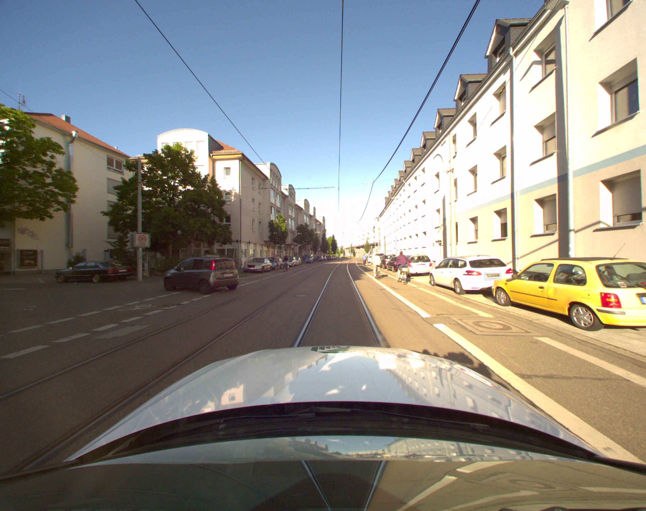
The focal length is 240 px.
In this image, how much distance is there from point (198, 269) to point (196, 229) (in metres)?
10.6

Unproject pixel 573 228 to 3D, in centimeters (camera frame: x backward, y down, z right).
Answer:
(-837, -86, 851)

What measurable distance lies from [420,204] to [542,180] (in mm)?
15229

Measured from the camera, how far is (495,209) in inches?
500

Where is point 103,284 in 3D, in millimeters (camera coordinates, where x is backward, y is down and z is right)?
(-14524, 1815, -13477)

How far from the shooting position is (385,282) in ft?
44.2

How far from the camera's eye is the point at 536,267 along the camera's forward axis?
602 cm

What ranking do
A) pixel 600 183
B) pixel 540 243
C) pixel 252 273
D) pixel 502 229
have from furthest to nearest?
pixel 252 273
pixel 502 229
pixel 540 243
pixel 600 183

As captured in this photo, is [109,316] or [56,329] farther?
[109,316]

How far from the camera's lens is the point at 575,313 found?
16.3 ft

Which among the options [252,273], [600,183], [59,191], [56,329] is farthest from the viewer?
[59,191]

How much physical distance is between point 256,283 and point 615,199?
1473cm

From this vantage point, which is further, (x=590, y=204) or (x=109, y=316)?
(x=590, y=204)

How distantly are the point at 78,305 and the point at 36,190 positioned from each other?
20.9 meters

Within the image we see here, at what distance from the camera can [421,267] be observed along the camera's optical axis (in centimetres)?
1634

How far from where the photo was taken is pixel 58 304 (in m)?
8.21

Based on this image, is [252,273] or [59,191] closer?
[252,273]

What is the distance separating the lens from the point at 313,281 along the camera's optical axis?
1404 cm

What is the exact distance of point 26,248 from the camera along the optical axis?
2233 cm

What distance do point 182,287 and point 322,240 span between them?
6747 centimetres

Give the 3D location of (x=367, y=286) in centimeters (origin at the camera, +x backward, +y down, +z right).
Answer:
(-1158, 154, 194)

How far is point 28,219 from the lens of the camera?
19.6 meters

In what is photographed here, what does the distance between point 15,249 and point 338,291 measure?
3081 centimetres
